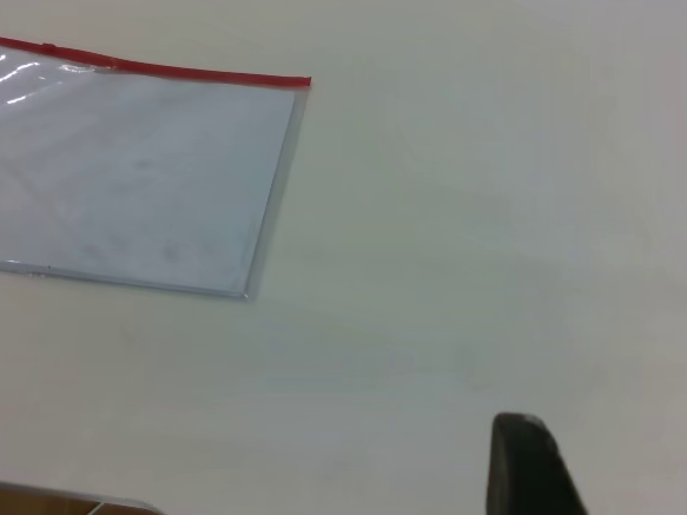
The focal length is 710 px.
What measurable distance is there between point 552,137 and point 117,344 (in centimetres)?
38.6

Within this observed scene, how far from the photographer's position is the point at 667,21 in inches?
26.45

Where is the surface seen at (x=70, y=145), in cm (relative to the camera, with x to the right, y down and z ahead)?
(-23.4, -9.6, 61.8)

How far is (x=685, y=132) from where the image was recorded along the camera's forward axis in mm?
605

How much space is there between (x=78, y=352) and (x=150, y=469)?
10.6 centimetres

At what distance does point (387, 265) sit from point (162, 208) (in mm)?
189

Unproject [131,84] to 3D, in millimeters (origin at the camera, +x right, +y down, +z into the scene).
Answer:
(-192, -157, 653)

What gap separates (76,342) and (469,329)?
0.29m

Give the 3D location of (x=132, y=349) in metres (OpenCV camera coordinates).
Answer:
(-0.153, 0.067, 0.519)

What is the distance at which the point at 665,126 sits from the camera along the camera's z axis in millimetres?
608

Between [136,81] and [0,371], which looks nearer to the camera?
[0,371]

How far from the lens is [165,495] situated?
46.4 centimetres

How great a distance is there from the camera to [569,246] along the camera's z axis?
55.1 centimetres

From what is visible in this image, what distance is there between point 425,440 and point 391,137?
0.862 feet

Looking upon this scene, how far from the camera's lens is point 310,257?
55.4 centimetres

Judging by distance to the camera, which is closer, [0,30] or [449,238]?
[449,238]

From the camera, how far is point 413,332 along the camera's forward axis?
0.52 metres

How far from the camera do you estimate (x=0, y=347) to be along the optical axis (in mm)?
524

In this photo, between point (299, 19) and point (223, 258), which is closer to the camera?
point (223, 258)

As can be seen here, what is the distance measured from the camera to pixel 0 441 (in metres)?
0.49

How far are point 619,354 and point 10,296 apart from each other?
448 mm
